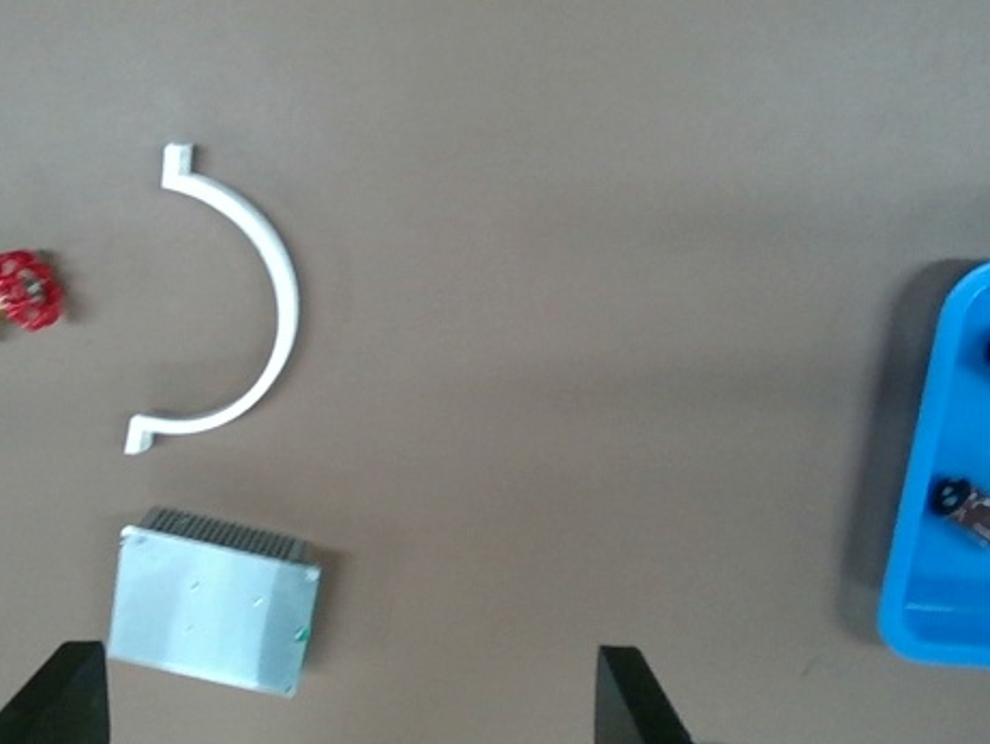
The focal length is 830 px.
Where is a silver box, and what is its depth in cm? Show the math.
Position in the image: (213, 592)
Edge pixels: (119, 578), (311, 622)
Apparent span = √((311 - 119)² + (622 - 578)²) = 197 px
True span ≈ 13.0 cm
Depth = focal length · true span / apparent span = 830 · 13.0 / 197 = 54.8 cm
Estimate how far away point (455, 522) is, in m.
0.563
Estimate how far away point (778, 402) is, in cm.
53.2
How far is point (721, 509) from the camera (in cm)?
55.2
